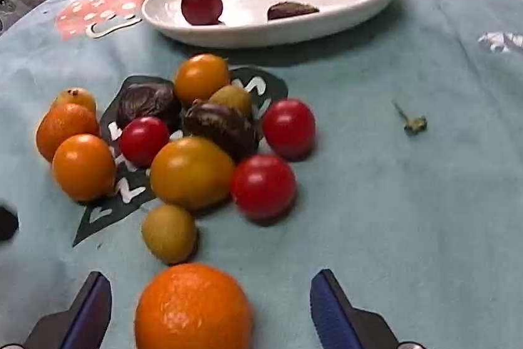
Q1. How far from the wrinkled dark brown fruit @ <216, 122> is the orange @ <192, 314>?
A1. roughly 101 millimeters

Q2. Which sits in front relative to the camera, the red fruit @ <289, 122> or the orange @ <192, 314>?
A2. The closer one is the orange.

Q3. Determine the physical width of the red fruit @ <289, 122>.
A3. Close to 27 millimeters.

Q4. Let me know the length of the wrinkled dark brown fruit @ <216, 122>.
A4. I make the wrinkled dark brown fruit @ <216, 122> about 40 millimeters.

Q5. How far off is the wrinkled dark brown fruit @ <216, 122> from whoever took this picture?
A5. The depth is 186 millimeters.

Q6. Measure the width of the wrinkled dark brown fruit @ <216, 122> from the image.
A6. Somewhere near 19 millimeters.

